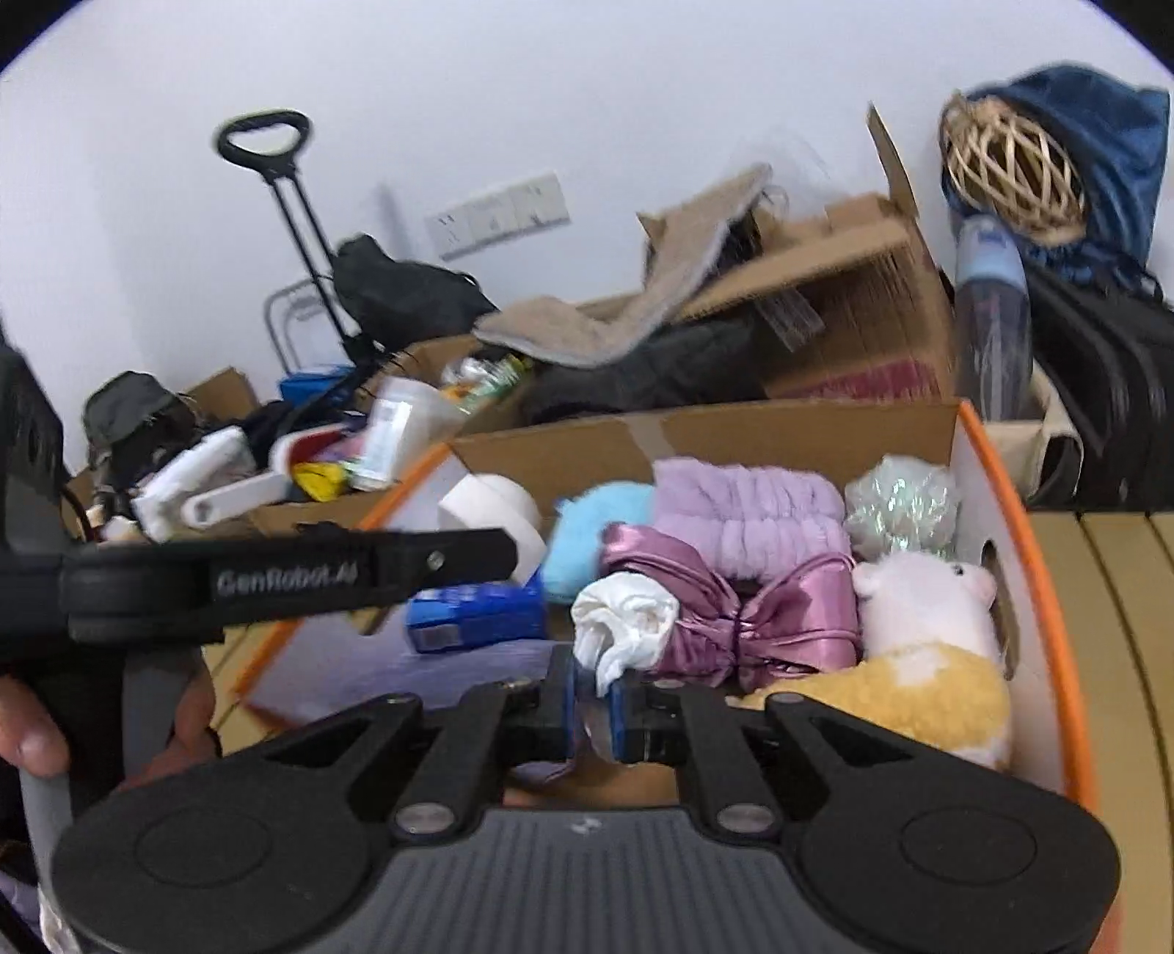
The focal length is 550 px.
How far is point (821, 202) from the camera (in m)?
0.57
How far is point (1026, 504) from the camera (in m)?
0.25
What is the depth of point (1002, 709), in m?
0.12
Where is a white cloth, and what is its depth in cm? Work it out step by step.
Position in the image: (625, 614)
Opposite edges: (574, 653), (672, 595)
Apparent span = sqrt((672 - 574)**2 + (653 - 595)**2) = 114 px
True span ~ 2.7 cm
Distance = focal length * true span / apparent span = 550 * 2.7 / 114 = 13.0 cm
